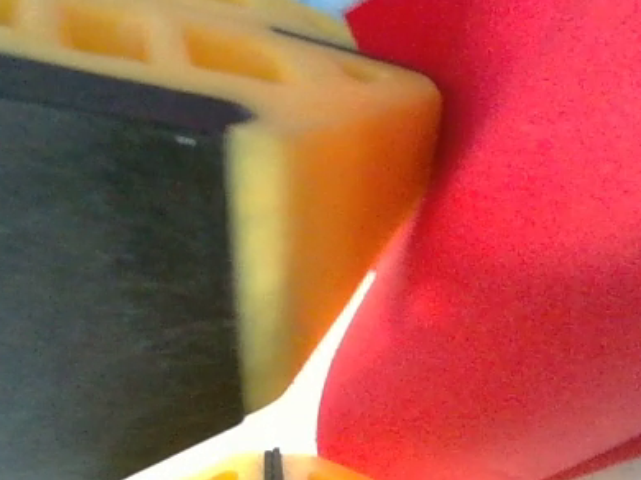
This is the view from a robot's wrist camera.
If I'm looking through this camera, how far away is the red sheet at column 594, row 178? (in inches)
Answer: The range from the camera to the red sheet at column 594, row 178 is 2.7 inches.
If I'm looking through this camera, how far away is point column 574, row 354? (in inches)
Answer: The range from the camera to point column 574, row 354 is 2.9 inches.
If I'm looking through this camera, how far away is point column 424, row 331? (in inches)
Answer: The range from the camera to point column 424, row 331 is 3.4 inches.
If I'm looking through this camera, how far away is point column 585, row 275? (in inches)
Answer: The range from the camera to point column 585, row 275 is 2.7 inches.
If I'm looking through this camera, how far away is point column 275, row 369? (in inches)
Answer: The range from the camera to point column 275, row 369 is 2.5 inches.
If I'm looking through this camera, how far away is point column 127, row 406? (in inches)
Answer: The range from the camera to point column 127, row 406 is 2.3 inches.
